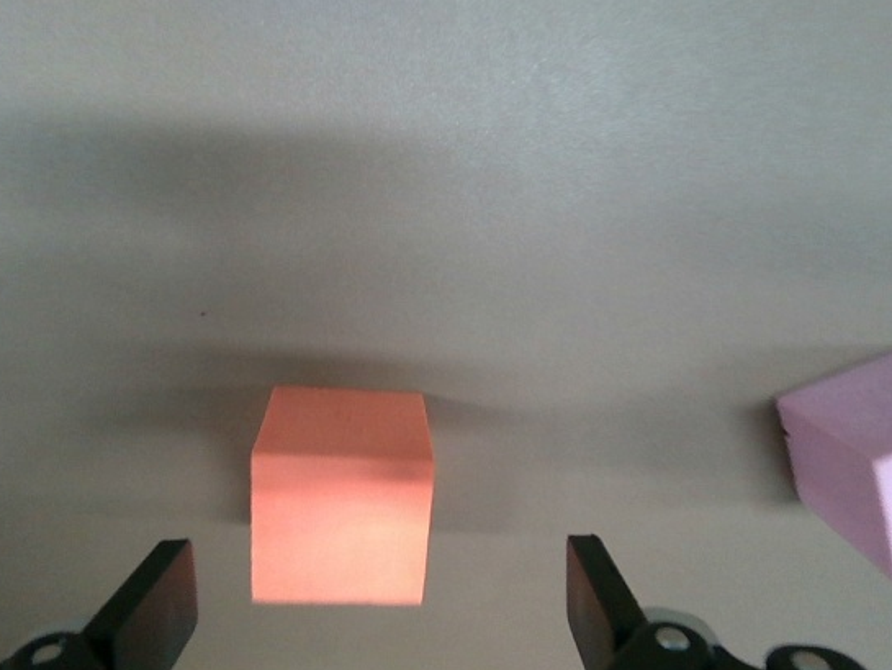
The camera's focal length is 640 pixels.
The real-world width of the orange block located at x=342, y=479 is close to 0.060 m.
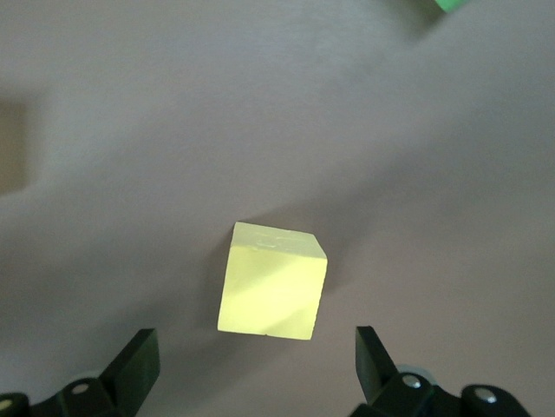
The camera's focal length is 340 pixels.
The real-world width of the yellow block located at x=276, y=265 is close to 0.060 m.
